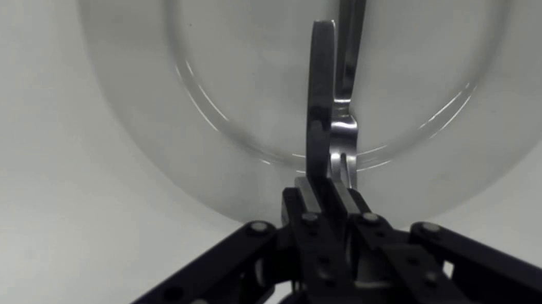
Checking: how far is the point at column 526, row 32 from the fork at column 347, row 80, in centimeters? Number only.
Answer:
9.8
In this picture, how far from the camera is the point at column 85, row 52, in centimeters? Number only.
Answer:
20.1
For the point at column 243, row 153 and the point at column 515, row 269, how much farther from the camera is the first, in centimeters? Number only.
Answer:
11.7
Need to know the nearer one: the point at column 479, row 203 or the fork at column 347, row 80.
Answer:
fork at column 347, row 80
